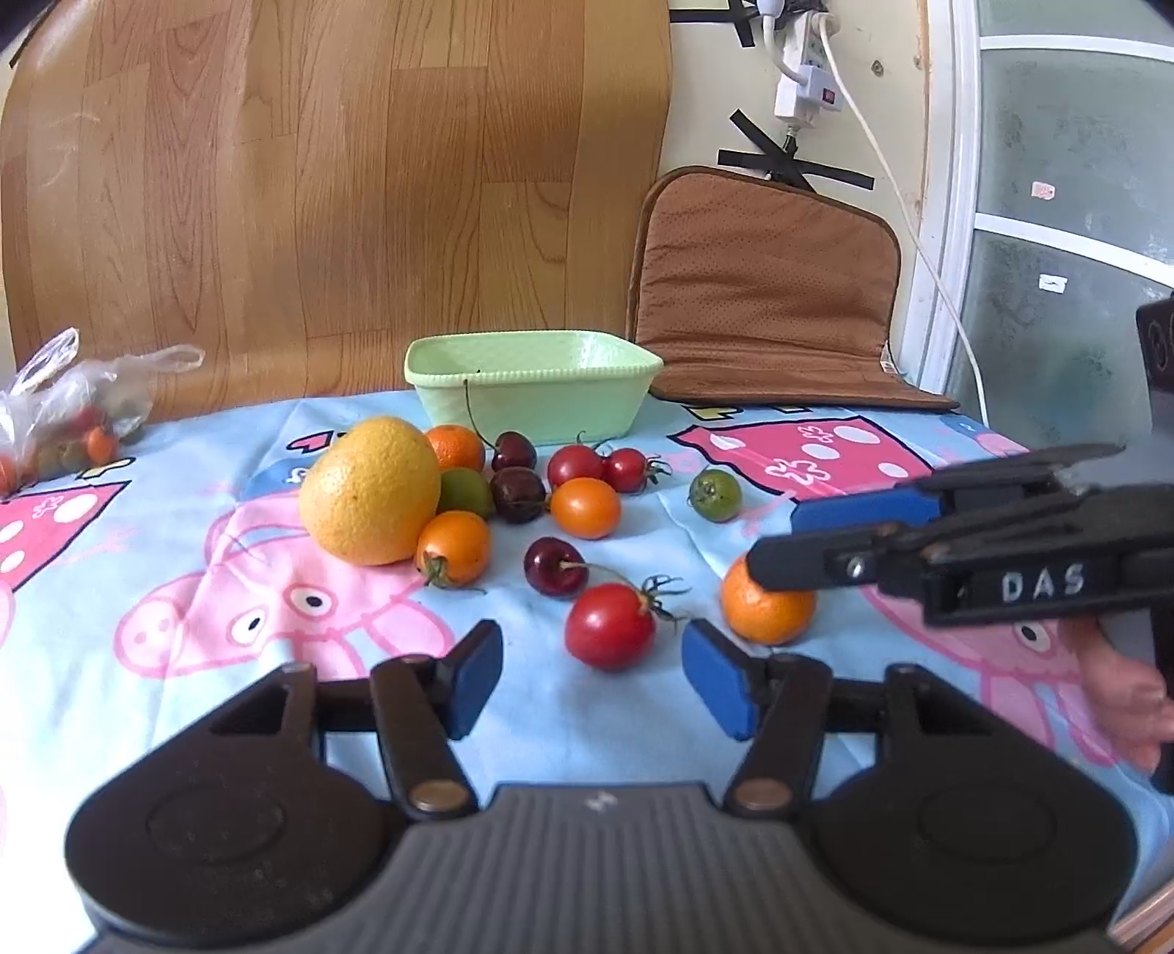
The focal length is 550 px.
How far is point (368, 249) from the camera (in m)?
0.45
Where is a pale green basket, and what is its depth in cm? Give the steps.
Pixel: (544, 385)
Edge pixels: (414, 387), (648, 387)
Size in the image = 648 − 414 = 234 px
Real size ≈ 15.1 cm
Distance from the camera = focal length × real size ÷ size in the image = 550 × 15.1 ÷ 234 = 35.5 cm
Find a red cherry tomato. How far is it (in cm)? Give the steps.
Pixel: (572, 461)
Edge pixels: (546, 470), (601, 458)
Size in the image = √((601 − 546)² + (470 − 458)²) = 56 px
Real size ≈ 3.0 cm
Distance from the camera = focal length × real size ÷ size in the image = 550 × 3.0 ÷ 56 = 29.5 cm
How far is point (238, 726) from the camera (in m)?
0.07
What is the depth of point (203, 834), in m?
0.04
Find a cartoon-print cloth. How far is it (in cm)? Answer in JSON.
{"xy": [169, 574], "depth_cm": 20.4}
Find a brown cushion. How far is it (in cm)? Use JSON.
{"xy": [764, 289], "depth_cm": 56.9}
